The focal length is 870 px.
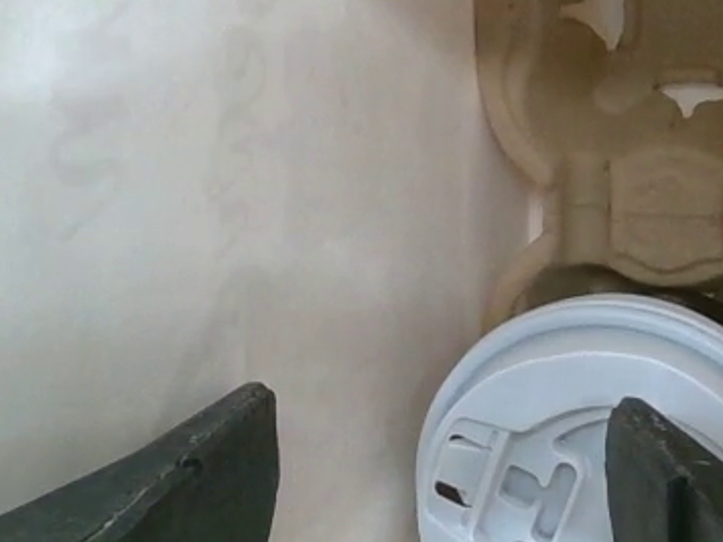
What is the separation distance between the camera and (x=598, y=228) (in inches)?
7.21

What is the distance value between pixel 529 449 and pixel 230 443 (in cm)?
6.7

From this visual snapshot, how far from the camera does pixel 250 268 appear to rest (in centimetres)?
15.9

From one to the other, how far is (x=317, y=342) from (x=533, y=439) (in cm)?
4.6

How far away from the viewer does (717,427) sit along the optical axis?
0.499 feet

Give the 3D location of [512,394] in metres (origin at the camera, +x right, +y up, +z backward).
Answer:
(0.030, -0.024, -0.166)

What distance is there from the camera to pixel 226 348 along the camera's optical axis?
156 millimetres

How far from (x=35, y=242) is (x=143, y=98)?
27mm

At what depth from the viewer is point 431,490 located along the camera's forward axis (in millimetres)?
173

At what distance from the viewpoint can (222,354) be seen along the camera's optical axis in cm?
15.6

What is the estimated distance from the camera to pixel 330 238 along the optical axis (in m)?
0.172

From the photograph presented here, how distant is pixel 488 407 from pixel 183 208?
0.068 metres

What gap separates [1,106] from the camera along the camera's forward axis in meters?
0.126

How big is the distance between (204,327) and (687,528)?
0.091 meters

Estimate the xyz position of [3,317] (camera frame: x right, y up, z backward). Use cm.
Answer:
(-4.9, -0.7, -12.8)

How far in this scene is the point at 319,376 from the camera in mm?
174

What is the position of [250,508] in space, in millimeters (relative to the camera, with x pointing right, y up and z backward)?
(-16, -36, -133)
